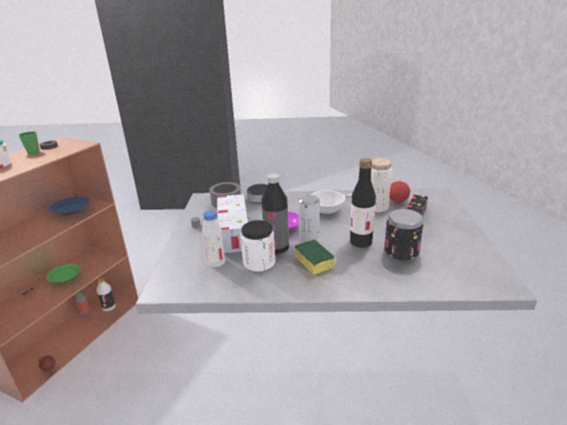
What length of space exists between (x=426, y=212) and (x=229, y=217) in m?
0.588

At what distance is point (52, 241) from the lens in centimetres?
201.1

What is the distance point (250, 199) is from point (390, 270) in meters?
0.534

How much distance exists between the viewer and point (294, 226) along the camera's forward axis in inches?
45.12

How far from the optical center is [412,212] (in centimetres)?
102.5

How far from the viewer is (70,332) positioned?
2.074m

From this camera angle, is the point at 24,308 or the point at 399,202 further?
the point at 24,308

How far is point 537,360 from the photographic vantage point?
5.977 ft

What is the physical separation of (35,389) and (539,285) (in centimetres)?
254.1

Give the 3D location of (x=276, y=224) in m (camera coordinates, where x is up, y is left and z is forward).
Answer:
(-0.030, 0.016, 1.030)

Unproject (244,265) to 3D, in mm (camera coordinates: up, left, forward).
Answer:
(-128, 94, 1011)

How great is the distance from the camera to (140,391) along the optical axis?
1.752m

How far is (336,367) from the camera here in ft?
6.007

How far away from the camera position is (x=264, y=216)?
40.71 inches

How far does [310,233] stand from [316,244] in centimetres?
4.0

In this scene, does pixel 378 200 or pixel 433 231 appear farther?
pixel 378 200
